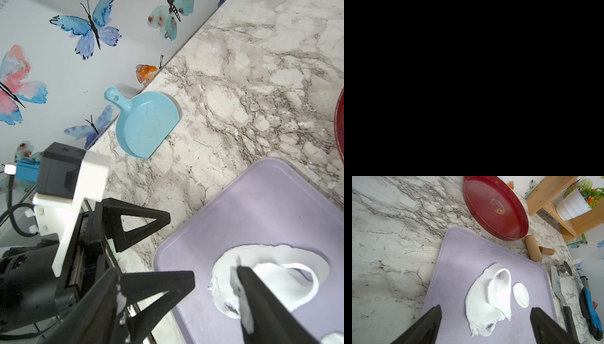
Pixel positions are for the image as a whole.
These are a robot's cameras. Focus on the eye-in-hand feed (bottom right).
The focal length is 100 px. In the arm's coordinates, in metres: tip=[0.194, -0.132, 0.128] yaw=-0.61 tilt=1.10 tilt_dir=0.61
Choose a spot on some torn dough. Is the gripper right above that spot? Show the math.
Torn dough: pixel (480, 311)
Going straight down, the gripper lands at: (448, 314)
Error right in the image: about 0.063 m
Error up in the image: about 0.006 m
Image right, in the arm's axes = (cos(yaw), sin(yaw)) = (cos(-0.61), sin(-0.61)) = (0.820, -0.573)
Image up, in the arm's axes = (-sin(yaw), cos(yaw)) = (0.573, 0.820)
Move = error right * image right + error up * image up = 0.063 * (0.820, -0.573) + 0.006 * (0.573, 0.820) = (0.055, -0.031) m
Goal = tip + move = (0.194, -0.132) + (0.055, -0.031) = (0.249, -0.163) m
Length of the move = sqrt(0.055^2 + (-0.031)^2) = 0.063 m
Lined up (within 0.02 m)? 0.063 >= 0.02, so no
